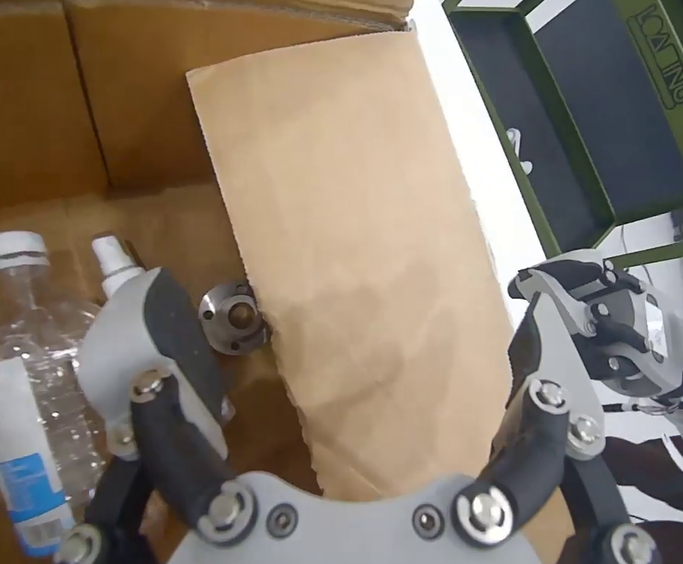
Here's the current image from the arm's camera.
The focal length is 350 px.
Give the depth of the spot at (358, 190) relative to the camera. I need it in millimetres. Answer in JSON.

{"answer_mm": 162}

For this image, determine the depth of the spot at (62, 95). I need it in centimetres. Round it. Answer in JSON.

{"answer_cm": 14}

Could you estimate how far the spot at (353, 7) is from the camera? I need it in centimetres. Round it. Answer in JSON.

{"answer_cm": 16}

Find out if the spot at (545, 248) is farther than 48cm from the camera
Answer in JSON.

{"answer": true}

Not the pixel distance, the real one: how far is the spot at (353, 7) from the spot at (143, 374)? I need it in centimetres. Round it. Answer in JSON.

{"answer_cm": 18}

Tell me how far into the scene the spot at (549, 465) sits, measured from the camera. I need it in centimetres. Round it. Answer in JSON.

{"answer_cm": 7}

